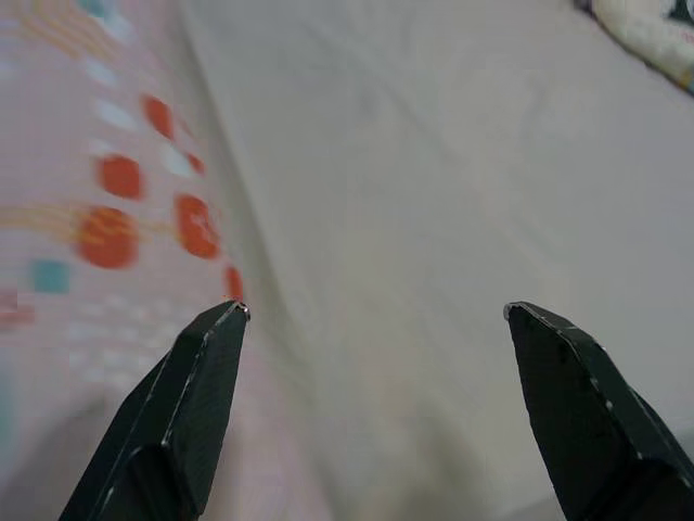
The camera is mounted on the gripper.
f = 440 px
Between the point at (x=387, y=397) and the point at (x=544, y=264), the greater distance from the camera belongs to the point at (x=544, y=264).
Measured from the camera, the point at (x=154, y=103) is 0.271 m away.
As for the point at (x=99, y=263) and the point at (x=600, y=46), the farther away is the point at (x=600, y=46).
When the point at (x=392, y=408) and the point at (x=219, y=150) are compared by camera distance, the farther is the point at (x=219, y=150).
